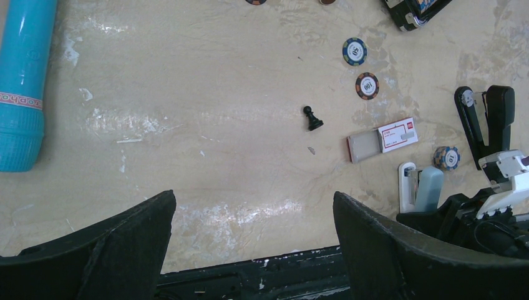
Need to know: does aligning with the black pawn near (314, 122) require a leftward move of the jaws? No.
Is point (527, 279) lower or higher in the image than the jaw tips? In the image, point (527, 279) appears lower than the jaw tips.
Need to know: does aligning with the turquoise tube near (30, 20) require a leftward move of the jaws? Yes.
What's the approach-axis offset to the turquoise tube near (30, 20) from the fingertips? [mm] Something like 173mm.
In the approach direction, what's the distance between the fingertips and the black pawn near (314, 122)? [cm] 18.3cm along the approach axis.
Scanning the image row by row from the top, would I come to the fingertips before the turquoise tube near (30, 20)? No.
